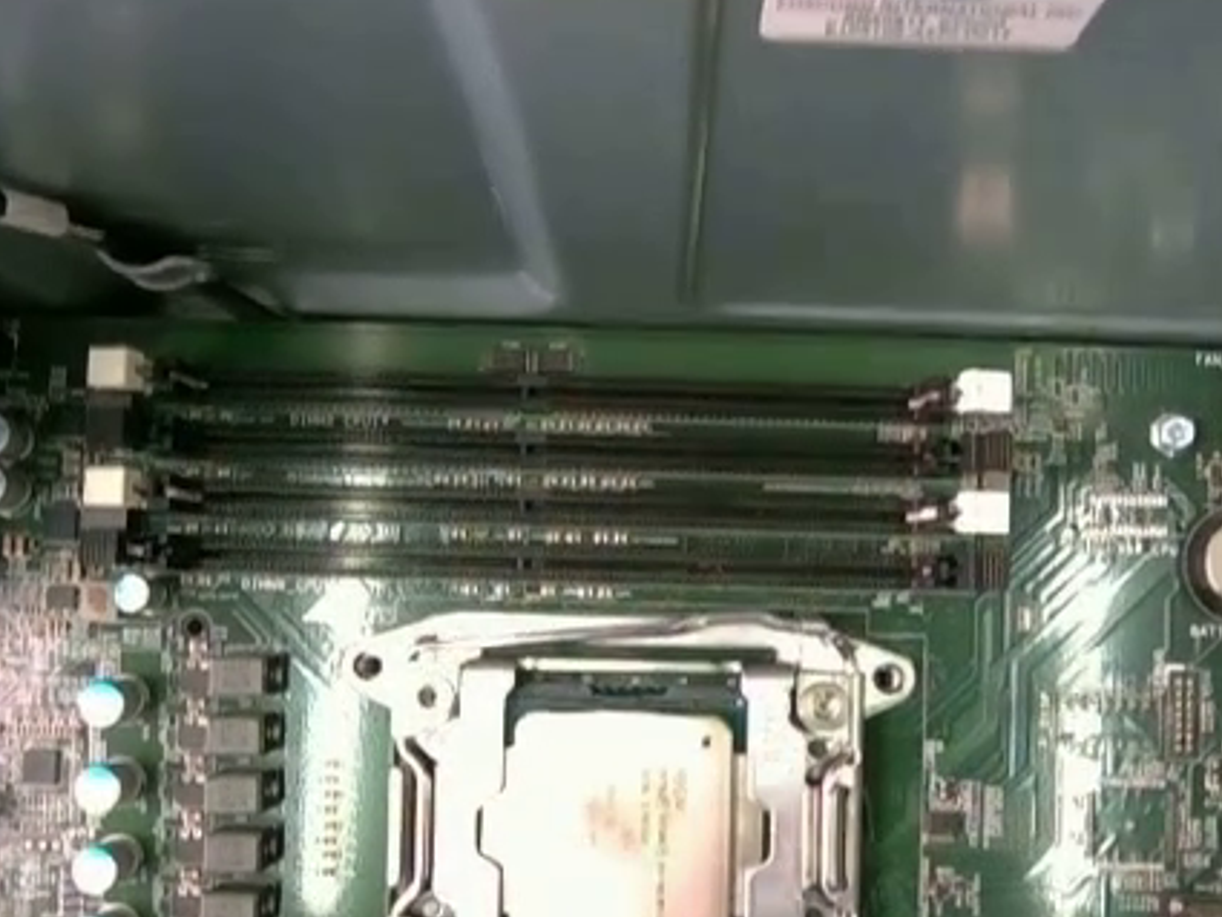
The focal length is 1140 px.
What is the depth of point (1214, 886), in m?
0.207
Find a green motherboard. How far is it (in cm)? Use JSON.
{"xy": [1119, 699], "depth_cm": 20.8}
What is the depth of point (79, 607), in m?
0.205
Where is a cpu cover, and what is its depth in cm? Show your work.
Position in the image: (435, 829)
Edge pixels: (397, 822), (860, 828)
Span in the image = √((860 − 397)² + (828 − 822)²) = 463 px
Actual span ≈ 8.2 cm
Depth = focal length × actual span / span in the image = 1140 × 8.2 / 463 = 20.2 cm
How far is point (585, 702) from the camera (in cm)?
20.1
